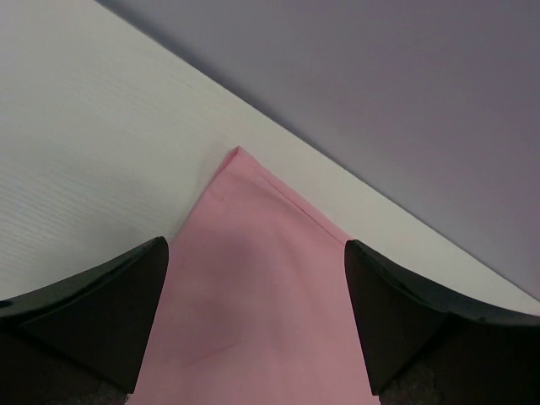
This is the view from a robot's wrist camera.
Lateral shift needed to align the end effector with the pink cloth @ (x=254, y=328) (cm)?
left by 0.4 centimetres
